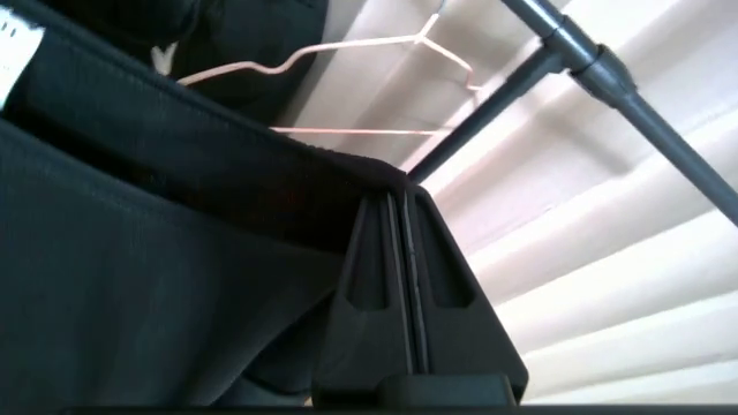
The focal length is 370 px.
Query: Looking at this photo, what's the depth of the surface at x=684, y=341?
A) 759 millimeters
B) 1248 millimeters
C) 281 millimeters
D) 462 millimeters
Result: A) 759 millimeters
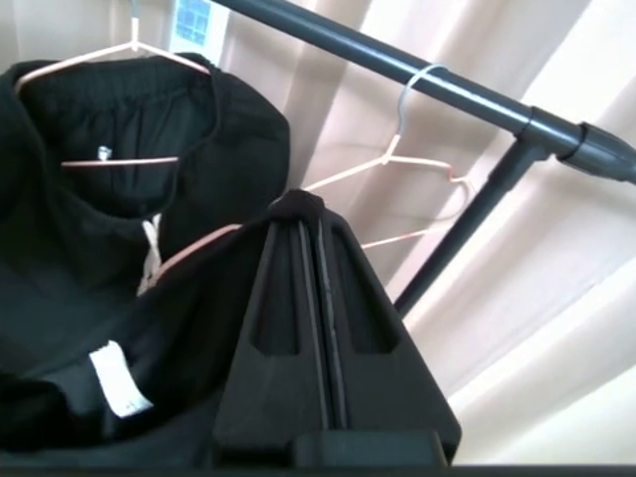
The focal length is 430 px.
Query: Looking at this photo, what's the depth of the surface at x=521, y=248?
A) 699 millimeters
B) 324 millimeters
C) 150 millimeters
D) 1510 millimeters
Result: A) 699 millimeters
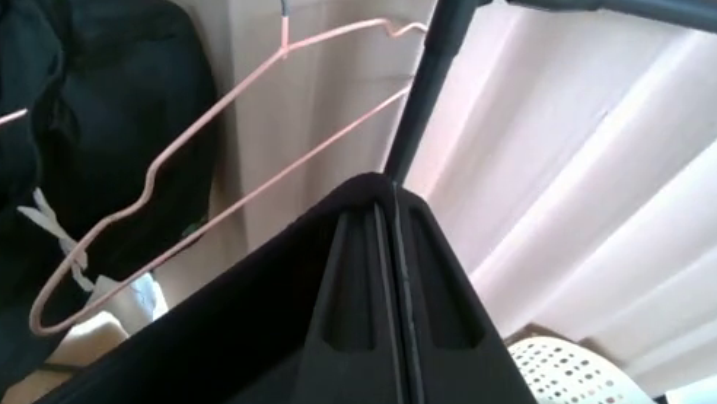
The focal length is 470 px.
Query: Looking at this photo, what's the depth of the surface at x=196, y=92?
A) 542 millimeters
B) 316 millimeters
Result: A) 542 millimeters
